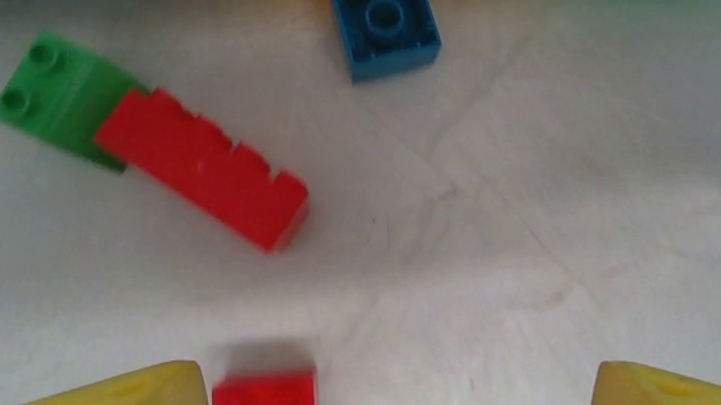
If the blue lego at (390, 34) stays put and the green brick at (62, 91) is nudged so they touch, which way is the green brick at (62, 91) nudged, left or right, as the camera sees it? right
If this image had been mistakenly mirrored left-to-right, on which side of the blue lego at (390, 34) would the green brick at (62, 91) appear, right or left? right
